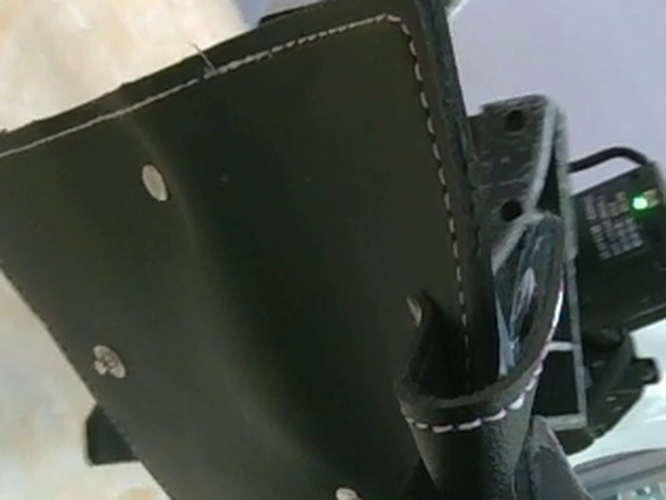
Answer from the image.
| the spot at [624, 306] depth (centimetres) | 35 |
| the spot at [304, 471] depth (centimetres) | 17 |
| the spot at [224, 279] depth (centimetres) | 15 |
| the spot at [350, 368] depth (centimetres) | 14 |
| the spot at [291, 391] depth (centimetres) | 15 |
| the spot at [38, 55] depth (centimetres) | 48 |
